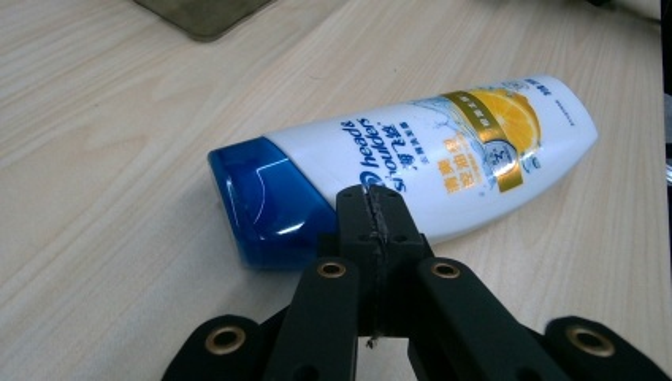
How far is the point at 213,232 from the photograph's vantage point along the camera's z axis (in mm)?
133

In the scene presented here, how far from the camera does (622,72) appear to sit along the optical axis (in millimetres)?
252

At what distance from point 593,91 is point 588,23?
94 mm

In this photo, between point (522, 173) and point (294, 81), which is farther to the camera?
point (294, 81)

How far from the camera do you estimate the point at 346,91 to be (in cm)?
18.7

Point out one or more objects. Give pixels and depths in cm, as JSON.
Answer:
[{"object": "cap", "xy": [265, 207], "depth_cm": 11.5}]

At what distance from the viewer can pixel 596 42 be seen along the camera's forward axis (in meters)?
0.269

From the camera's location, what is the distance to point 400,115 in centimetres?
14.0

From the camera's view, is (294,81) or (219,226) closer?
(219,226)

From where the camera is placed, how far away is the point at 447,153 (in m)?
0.134

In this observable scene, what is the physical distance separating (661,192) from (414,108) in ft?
0.535

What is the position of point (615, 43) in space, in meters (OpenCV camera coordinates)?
(0.223, -0.117, 0.273)

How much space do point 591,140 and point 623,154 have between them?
67 mm

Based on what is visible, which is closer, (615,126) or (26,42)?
(26,42)

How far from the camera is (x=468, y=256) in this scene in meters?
0.149

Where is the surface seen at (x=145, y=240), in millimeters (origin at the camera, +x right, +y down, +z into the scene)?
(-71, 18, 126)

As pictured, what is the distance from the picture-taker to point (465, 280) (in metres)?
0.068

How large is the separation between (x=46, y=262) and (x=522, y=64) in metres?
0.277
